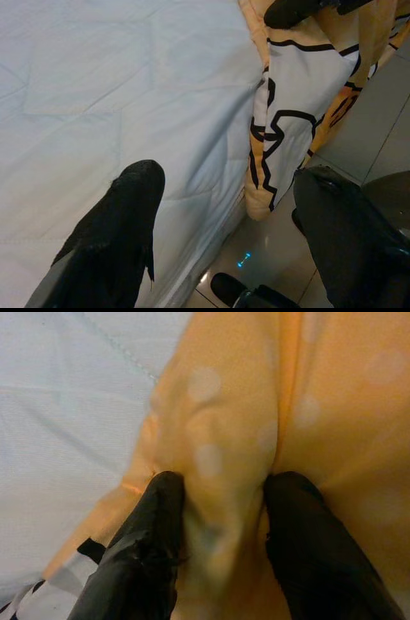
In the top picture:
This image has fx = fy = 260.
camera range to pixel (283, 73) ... 25 cm
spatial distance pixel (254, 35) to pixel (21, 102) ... 23 cm
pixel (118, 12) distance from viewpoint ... 28 cm
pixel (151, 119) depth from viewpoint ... 23 cm
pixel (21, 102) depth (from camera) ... 24 cm
